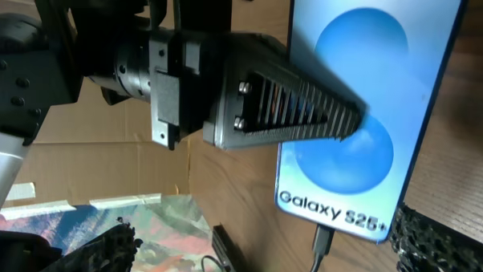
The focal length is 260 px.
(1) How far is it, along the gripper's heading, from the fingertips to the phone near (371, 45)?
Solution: approx. 6.1 centimeters
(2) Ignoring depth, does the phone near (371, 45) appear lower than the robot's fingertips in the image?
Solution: nope
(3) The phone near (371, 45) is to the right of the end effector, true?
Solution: yep
